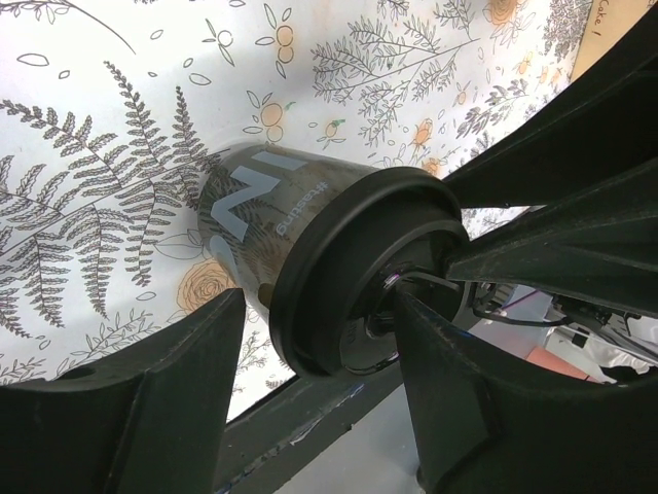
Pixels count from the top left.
1. Camera distance of the spot at x=283, y=339?
It's 12.6 cm away.
2. Camera distance of the spot at x=68, y=379?
It's 6.9 cm away.
3. Camera distance of the spot at x=260, y=404?
It's 30.2 cm away.
4. Camera distance of the spot at x=205, y=150?
It's 18.9 cm away.
